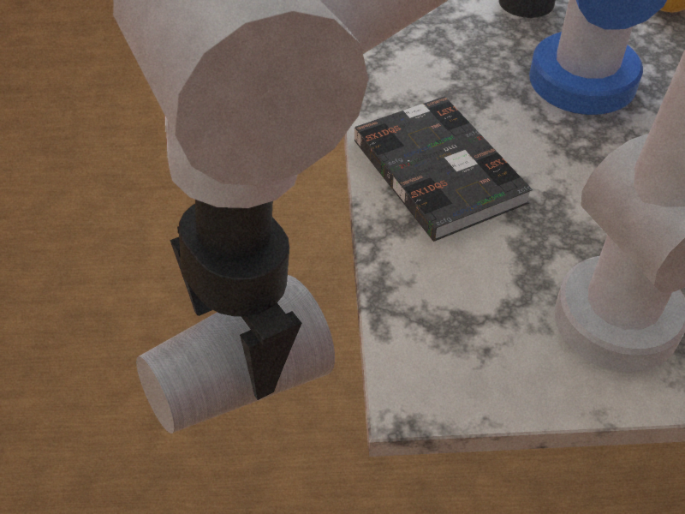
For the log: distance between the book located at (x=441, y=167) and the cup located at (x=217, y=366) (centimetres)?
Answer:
45.3
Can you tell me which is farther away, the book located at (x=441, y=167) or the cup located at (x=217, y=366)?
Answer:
book
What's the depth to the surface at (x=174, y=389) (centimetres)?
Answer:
49.9
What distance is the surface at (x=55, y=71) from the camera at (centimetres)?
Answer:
218.8
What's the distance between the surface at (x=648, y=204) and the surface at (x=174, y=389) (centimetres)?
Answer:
38.0
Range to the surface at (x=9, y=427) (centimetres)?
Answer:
150.1
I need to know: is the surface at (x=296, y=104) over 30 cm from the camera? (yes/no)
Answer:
Yes
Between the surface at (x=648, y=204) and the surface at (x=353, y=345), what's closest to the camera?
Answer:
surface at (x=648, y=204)
